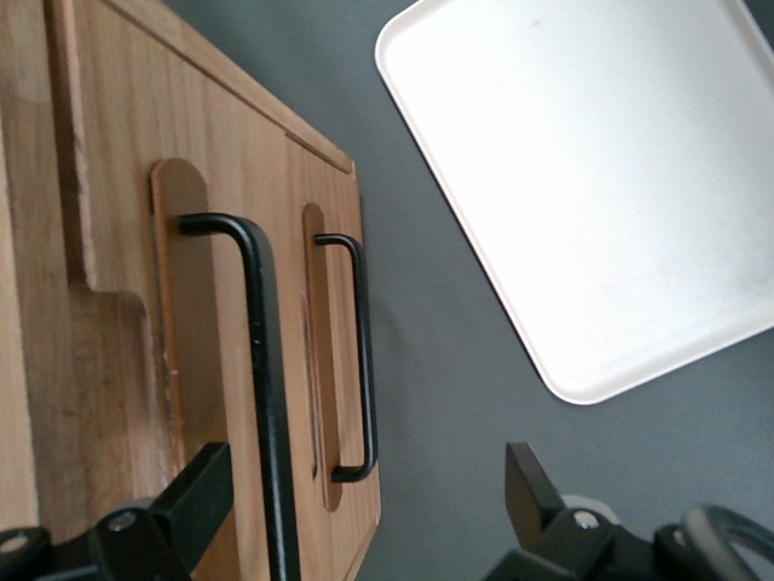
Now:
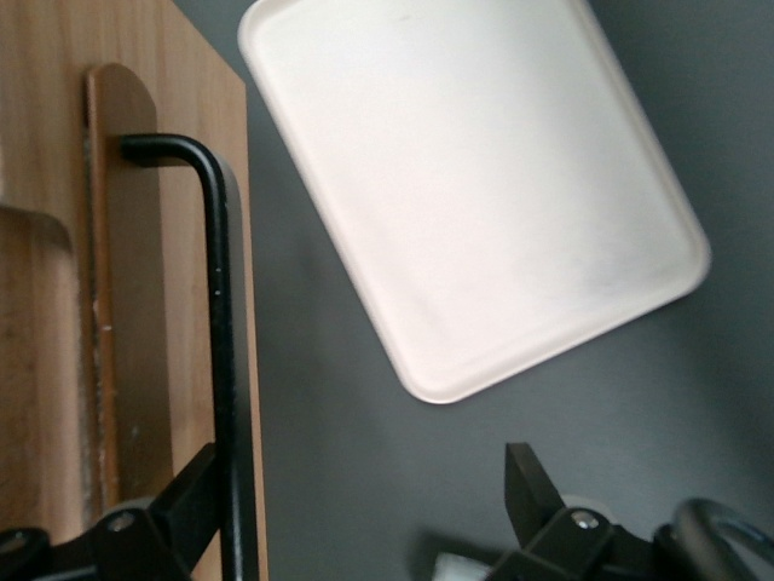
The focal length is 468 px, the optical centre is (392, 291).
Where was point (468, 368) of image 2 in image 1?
[611, 369]
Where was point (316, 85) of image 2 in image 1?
[452, 96]
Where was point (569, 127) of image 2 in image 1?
[717, 123]
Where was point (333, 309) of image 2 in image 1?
[472, 312]
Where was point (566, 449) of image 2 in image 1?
[716, 451]
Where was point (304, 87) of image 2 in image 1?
[440, 99]
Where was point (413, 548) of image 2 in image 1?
hidden
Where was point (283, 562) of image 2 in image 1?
[427, 552]
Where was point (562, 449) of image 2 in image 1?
[712, 451]
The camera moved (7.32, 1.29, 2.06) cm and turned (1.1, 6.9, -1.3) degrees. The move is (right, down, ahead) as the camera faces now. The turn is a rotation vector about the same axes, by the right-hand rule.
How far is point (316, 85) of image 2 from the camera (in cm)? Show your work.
Same point in image 1: (452, 96)
Lens distortion: small
With the camera's turn undone = (452, 96) rotated by (-1.1, -6.9, 1.3) degrees = (399, 109)
Disparity in x = 399 − 316 = 83 px
Pixels from centre = 399 − 392 = 7 px
Depth = (focal length × move right − pixels from centre × move ahead) ÷ disparity = (468 × 7.32 − 7 × 2.06) ÷ 83 = (3425.76 − 14.42) ÷ 83 = 3411.34 ÷ 83 = 41.1 cm
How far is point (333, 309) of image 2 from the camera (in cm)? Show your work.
Same point in image 1: (472, 312)
Lens distortion: small
With the camera's turn undone = (472, 312) rotated by (-1.1, -6.9, 1.3) degrees = (414, 322)
Disparity in x = 414 − 333 = 81 px
Pixels from centre = 414 − 392 = 22 px
Depth = (focal length × move right − pixels from centre × move ahead) ÷ disparity = (468 × 7.32 − 22 × 2.06) ÷ 81 = (3425.76 − 45.32) ÷ 81 = 3380.44 ÷ 81 = 41.7 cm
